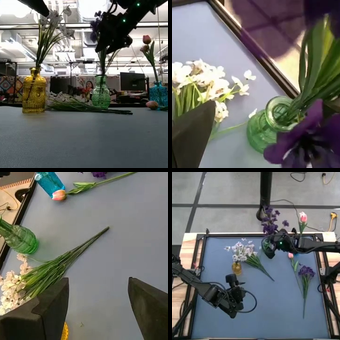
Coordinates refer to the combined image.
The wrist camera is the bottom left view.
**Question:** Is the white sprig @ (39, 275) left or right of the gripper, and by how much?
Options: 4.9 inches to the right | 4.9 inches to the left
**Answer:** 4.9 inches to the left

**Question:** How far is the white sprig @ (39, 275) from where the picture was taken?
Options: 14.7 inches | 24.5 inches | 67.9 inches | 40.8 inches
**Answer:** 14.7 inches

